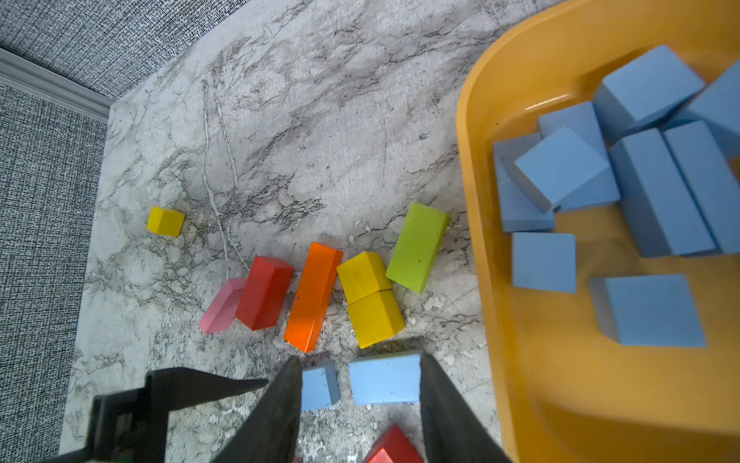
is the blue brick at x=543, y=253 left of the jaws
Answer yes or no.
no
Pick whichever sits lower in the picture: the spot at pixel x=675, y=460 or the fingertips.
the spot at pixel x=675, y=460
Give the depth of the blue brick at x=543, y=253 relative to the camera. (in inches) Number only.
5.8
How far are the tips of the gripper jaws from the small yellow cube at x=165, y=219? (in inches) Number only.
14.8
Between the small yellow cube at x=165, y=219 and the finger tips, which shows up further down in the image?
the finger tips
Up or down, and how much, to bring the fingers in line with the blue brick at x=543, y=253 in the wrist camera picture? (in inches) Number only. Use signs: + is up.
0.3
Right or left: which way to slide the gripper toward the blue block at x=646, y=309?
right
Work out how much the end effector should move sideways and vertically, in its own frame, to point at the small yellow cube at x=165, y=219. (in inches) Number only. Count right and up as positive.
[-10.6, -2.5]
